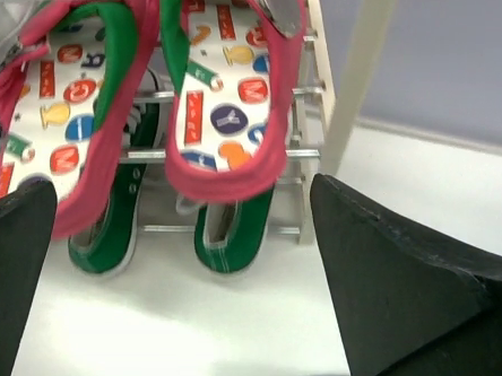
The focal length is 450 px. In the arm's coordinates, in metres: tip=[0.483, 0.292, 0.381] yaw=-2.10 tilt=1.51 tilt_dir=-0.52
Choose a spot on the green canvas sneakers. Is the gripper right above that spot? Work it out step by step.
Green canvas sneakers: at (235, 223)
Where the gripper would land: (235, 362)
Gap right in the picture ≈ 0.010 m
Gap up in the picture ≈ 0.101 m
Picture right, in the arm's axes = (cos(yaw), sin(yaw)) = (cos(-2.10), sin(-2.10)) = (-0.505, -0.863)
Picture up, in the arm's axes = (-sin(yaw), cos(yaw)) = (0.863, -0.505)
Move = gap right × picture right + gap up × picture up = 0.010 × (-0.505, -0.863) + 0.101 × (0.863, -0.505) = (0.082, -0.060) m
Goal = tip + move = (0.483, 0.292) + (0.082, -0.060) = (0.565, 0.232) m
Distance to move = √(0.082² + (-0.060)²) = 0.102 m
Lined up (within 0.02 m)? 0.102 ≥ 0.02, so no
